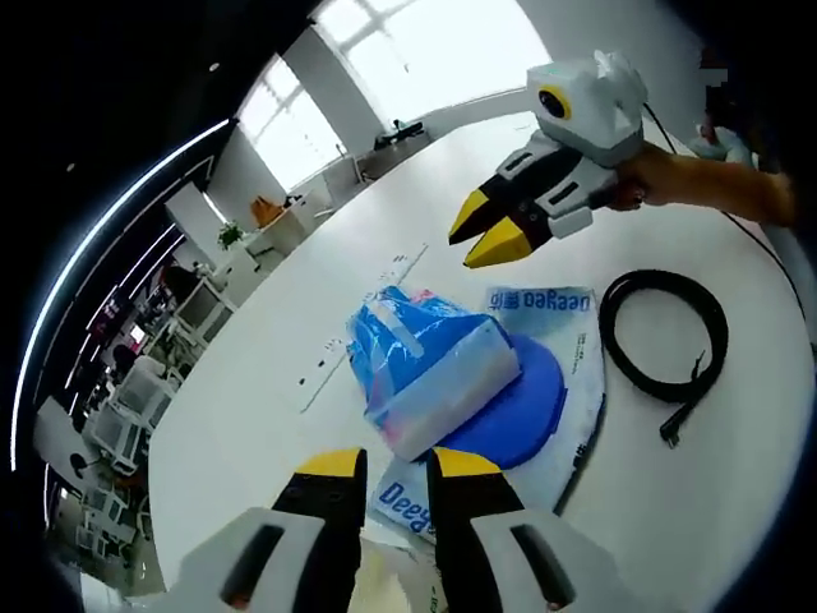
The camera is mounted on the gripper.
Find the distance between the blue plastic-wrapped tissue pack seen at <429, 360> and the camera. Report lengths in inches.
6.0
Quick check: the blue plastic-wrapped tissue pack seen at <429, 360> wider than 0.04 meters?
Yep
